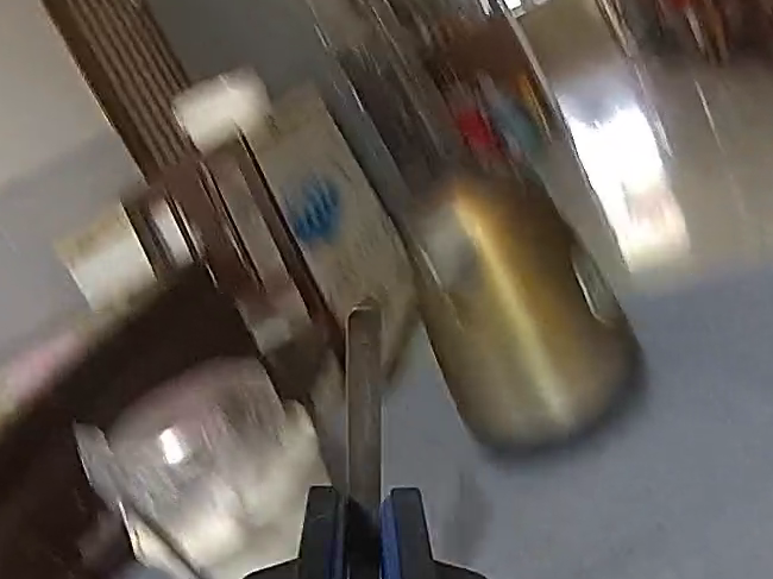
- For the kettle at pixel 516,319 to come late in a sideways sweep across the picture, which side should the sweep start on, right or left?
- Left.
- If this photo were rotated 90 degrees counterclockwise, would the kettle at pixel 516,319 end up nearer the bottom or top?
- Top.
